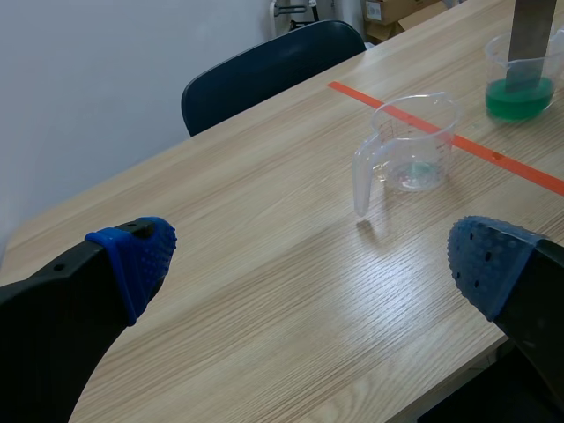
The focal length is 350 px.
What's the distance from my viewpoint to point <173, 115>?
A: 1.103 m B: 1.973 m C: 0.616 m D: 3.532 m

A: 1.103 m

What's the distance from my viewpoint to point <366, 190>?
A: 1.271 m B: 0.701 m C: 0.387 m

C: 0.387 m

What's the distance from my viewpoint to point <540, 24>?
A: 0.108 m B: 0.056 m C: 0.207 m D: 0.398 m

D: 0.398 m

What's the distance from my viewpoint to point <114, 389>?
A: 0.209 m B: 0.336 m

B: 0.336 m

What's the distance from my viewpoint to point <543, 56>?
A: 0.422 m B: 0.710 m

A: 0.422 m

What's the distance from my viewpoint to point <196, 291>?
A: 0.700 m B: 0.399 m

B: 0.399 m

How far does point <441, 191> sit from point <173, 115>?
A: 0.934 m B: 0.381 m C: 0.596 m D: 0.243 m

A: 0.934 m

